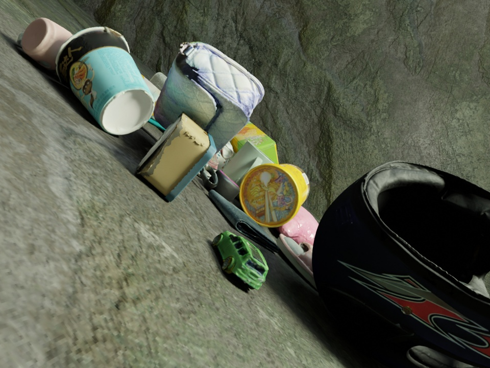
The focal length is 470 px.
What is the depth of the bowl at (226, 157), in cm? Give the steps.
Edge pixels: (234, 151), (217, 168)
Actual size ≈ 5.6 cm
Size in pixels = √((234 − 217)² + (168 − 151)²) = 24 px
Distance from the camera = focal length × actual size / size in pixels = 470 × 5.6 / 24 = 109.7 cm
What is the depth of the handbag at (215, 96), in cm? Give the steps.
Edge pixels: (167, 76), (251, 114)
Actual size ≈ 14.0 cm
Size in pixels = √((251 − 167)² + (114 − 76)²) = 92 px
Distance from the camera = focal length × actual size / size in pixels = 470 × 14.0 / 92 = 71.5 cm
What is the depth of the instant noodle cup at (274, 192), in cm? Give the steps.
Edge pixels: (239, 193), (308, 193)
Actual size ≈ 13.4 cm
Size in pixels = 308 − 239 = 69 px
Distance from the camera = focal length × actual size / size in pixels = 470 × 13.4 / 69 = 91.3 cm
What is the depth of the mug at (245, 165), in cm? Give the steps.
Edge pixels: (261, 150), (221, 193)
Actual size ≈ 12.2 cm
Size in pixels = √((261 − 221)² + (193 − 150)²) = 59 px
Distance from the camera = focal length × actual size / size in pixels = 470 × 12.2 / 59 = 97.2 cm
